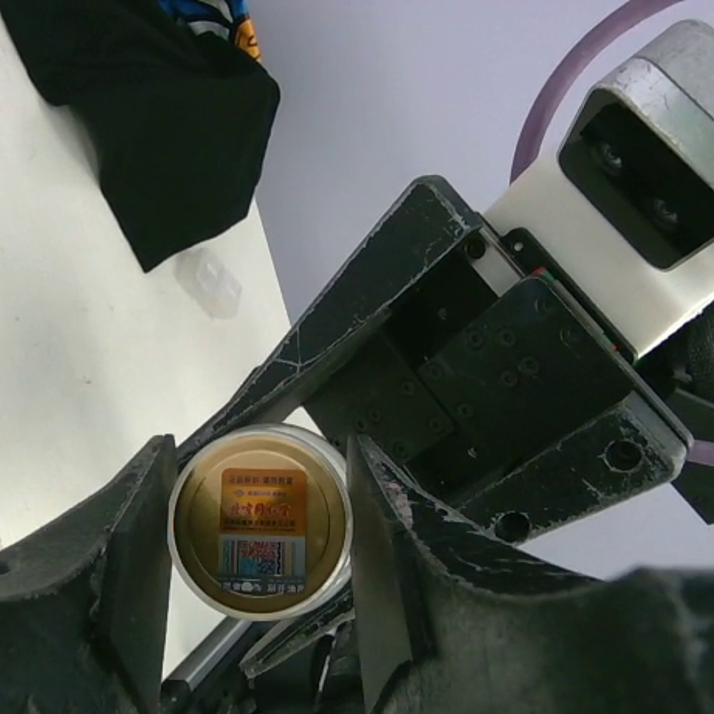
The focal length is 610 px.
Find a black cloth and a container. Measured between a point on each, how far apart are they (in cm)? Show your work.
Black cloth: pixel (177, 107), depth ≈ 44.3 cm
Container: pixel (259, 507), depth ≈ 13.0 cm
Offset across the image ≈ 23.3 cm
Depth offset = 44.3 − 13.0 = 31.3 cm
Distance = √(offset across the image² + depth offset²) = √(23.3² + 31.3²) = 39.0 cm
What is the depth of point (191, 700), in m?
0.410
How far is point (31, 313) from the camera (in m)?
0.371
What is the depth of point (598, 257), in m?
0.160
